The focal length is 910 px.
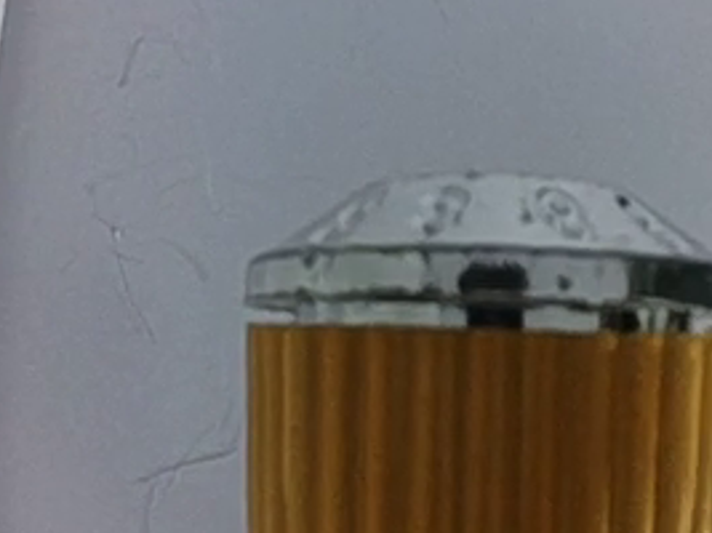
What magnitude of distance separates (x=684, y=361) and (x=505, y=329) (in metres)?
0.013

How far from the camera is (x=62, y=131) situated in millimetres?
739

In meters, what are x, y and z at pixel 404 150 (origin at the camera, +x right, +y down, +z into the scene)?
(0.039, -0.094, 0.731)

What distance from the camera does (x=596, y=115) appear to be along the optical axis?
72.4 cm

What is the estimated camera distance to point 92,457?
73.3 cm

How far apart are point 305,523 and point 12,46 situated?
75.4cm

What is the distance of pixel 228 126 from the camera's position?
73.7 cm

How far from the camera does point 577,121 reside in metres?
0.725

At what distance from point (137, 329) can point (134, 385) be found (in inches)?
1.81

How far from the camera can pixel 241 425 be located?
73.2 centimetres

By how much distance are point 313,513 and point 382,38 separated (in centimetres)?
70.7

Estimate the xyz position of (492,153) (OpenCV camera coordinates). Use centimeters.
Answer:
(11.0, -9.2, 72.8)

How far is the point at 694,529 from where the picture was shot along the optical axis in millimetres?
58

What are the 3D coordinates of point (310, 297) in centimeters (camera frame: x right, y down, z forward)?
(-0.3, 0.2, 5.6)

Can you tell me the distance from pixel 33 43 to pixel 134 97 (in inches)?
4.14

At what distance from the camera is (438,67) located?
731 mm

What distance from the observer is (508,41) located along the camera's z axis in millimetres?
729

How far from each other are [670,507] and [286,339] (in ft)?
0.089
